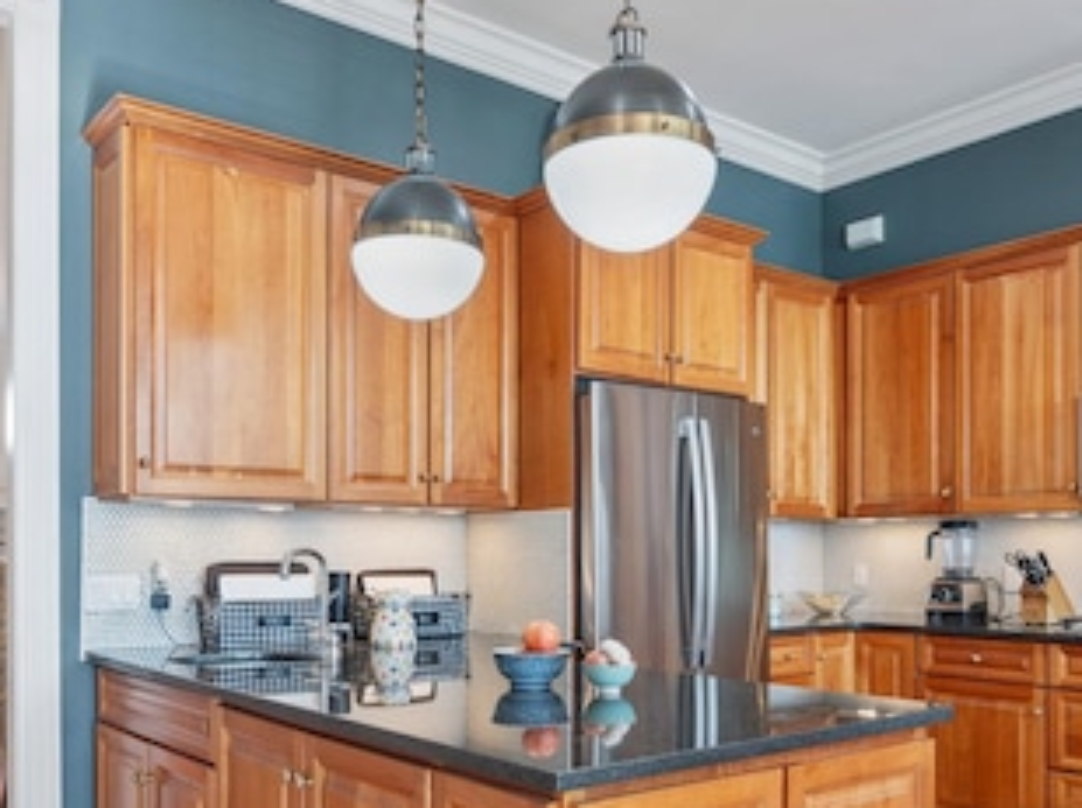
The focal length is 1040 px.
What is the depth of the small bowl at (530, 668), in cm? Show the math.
Edge pixels: (492, 655), (566, 659)
Physical span ≈ 15.1 cm
Apparent span = √((566 − 492)² + (659 − 655)²) = 74 px
Distance = focal length × physical span / apparent span = 1040 × 15.1 / 74 = 212.2 cm
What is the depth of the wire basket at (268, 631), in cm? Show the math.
Edge pixels: (199, 627), (323, 626)
Physical span ≈ 38.4 cm
Apparent span = √((323 − 199)² + (627 − 626)²) = 124 px
Distance = focal length × physical span / apparent span = 1040 × 38.4 / 124 = 322.1 cm
